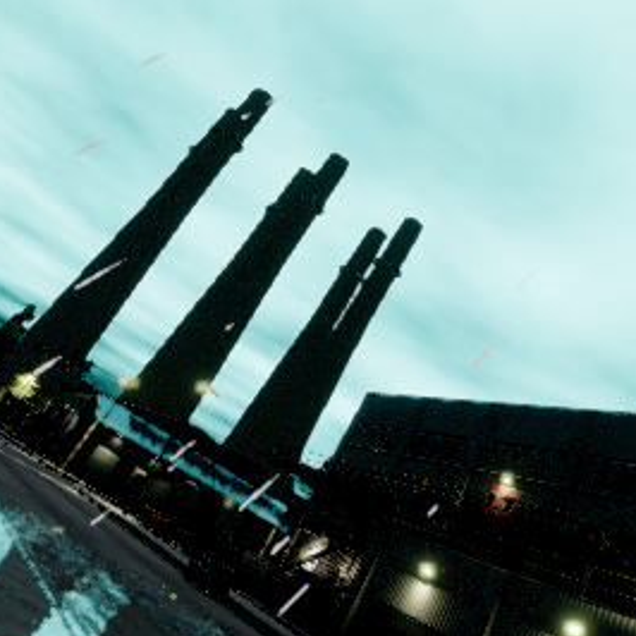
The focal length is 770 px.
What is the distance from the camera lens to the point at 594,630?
23.1 metres

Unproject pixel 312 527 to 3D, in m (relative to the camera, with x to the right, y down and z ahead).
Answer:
(0.61, 12.92, 54.72)

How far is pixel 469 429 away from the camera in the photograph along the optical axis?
48.3m

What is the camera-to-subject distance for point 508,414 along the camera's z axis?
45.8m

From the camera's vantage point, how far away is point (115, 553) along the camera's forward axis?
30.6 meters

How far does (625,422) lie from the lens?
122 feet

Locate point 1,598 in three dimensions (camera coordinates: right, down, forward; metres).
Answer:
(-3.52, 3.15, 11.10)

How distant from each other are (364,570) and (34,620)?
81.5 feet

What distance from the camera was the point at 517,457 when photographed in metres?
43.1

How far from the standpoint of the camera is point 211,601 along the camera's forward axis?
108ft

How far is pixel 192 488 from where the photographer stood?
274ft

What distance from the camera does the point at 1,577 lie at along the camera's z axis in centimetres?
1250

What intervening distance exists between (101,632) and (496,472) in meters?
32.5

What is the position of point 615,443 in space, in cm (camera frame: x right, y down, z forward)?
(1492, 604, 3716)
